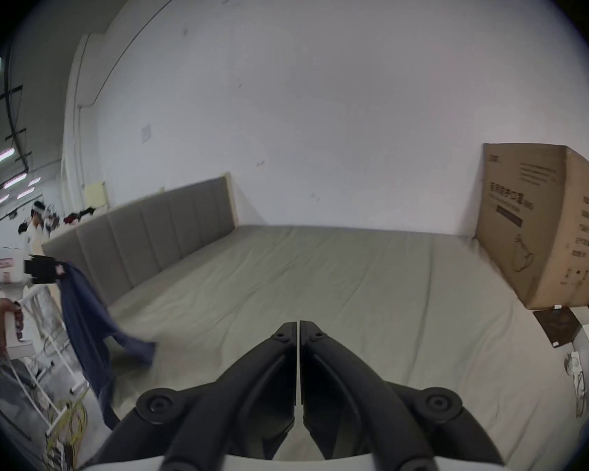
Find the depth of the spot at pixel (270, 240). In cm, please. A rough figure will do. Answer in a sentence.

The estimated depth of the spot at pixel (270, 240) from the camera is 102 cm.

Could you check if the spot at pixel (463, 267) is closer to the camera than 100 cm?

yes

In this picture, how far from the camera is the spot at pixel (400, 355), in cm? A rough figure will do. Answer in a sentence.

The distance between the lens and the spot at pixel (400, 355) is 32 cm.

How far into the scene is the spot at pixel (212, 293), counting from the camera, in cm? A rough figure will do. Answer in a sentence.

Measured from the camera, the spot at pixel (212, 293) is 62 cm away.

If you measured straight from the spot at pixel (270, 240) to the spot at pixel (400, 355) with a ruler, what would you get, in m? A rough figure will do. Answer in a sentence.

As the crow flies, the spot at pixel (270, 240) to the spot at pixel (400, 355) is 0.81 m.

